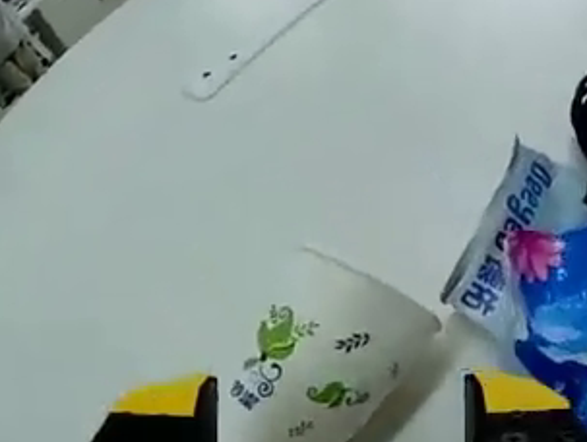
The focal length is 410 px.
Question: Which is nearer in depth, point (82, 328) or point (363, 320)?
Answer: point (363, 320)

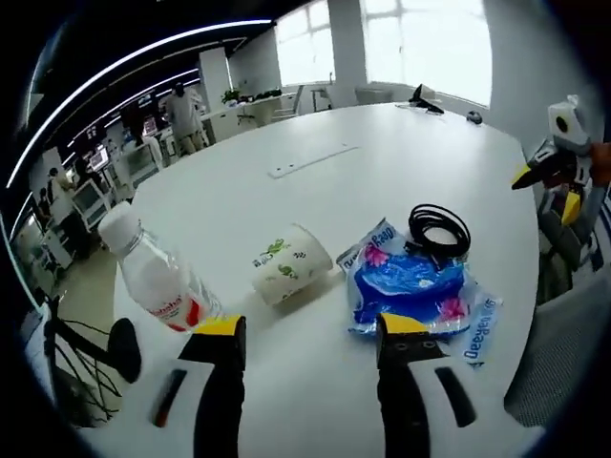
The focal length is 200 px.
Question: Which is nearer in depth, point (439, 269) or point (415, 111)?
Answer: point (439, 269)

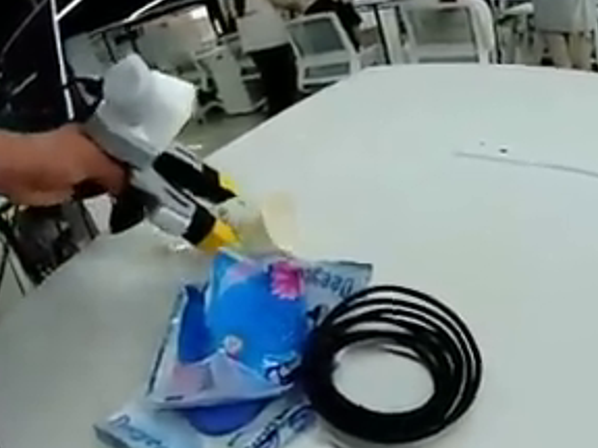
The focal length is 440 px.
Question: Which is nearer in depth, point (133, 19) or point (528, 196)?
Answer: point (528, 196)

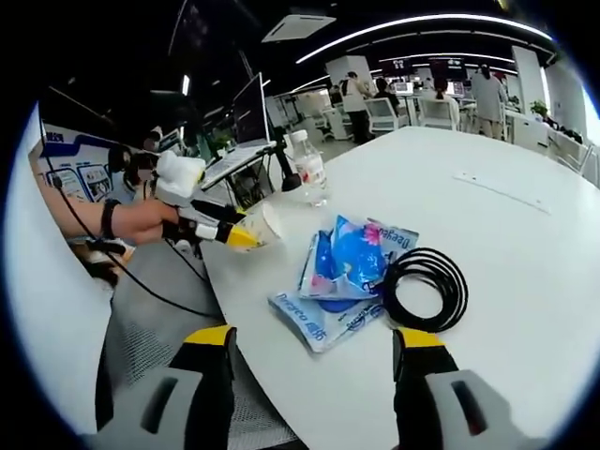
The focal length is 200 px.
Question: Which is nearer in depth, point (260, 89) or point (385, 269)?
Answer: point (385, 269)

